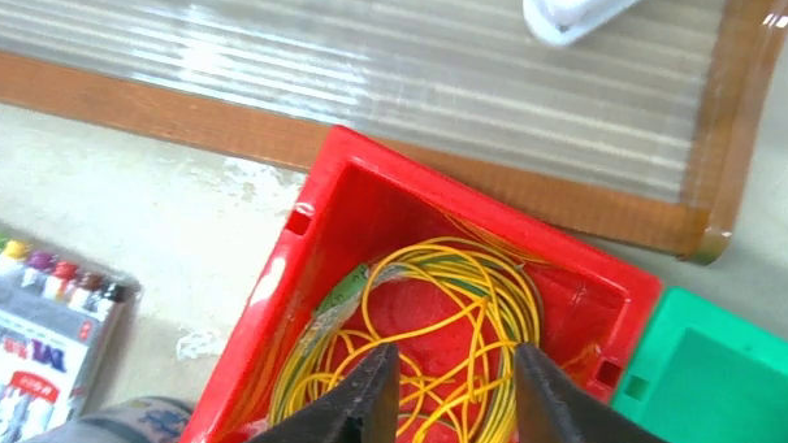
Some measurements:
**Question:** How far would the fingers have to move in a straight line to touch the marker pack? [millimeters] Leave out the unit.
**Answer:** 222

